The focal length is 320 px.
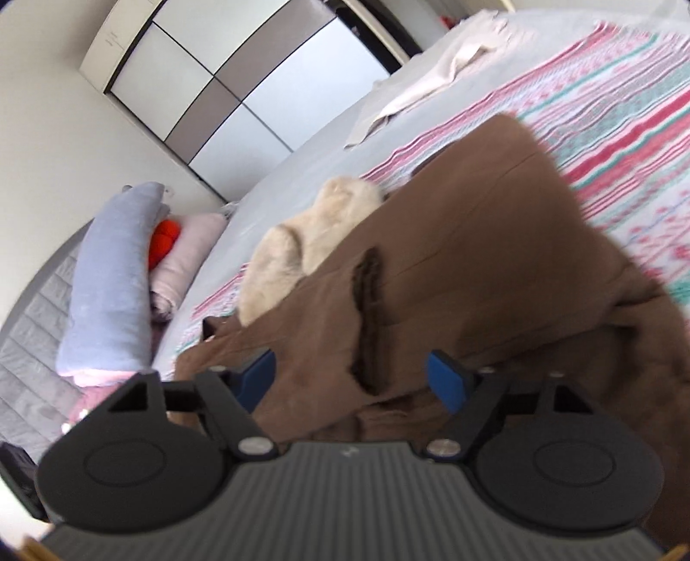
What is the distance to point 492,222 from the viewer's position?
0.19 metres

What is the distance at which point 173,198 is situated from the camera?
6.507ft

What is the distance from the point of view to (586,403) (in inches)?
2.52

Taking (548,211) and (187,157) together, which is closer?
(548,211)

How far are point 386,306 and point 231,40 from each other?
215.8 centimetres

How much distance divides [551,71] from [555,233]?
37.8 cm

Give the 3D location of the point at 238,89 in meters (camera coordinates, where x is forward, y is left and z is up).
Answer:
(1.762, 0.735, 1.265)

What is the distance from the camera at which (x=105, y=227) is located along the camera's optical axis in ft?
3.16

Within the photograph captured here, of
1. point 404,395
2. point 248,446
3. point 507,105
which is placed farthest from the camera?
point 507,105

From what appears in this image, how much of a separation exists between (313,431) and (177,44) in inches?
95.65

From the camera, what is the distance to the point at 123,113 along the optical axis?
1.80 meters

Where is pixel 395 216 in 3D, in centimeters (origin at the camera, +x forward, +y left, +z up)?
(27.6, -4.0, 5.7)

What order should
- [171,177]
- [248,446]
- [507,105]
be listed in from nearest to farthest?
[248,446], [507,105], [171,177]

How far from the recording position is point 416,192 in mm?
270

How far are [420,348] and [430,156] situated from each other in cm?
32.3

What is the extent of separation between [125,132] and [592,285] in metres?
2.67

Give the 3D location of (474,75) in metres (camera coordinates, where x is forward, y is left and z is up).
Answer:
(0.517, -0.252, 0.417)

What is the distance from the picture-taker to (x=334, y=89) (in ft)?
5.77

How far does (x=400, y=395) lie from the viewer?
183mm

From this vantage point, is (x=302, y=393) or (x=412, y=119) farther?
(x=412, y=119)

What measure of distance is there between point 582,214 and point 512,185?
0.06 m

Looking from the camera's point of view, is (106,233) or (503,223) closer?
(503,223)

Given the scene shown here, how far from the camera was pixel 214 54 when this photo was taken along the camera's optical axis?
5.182 feet
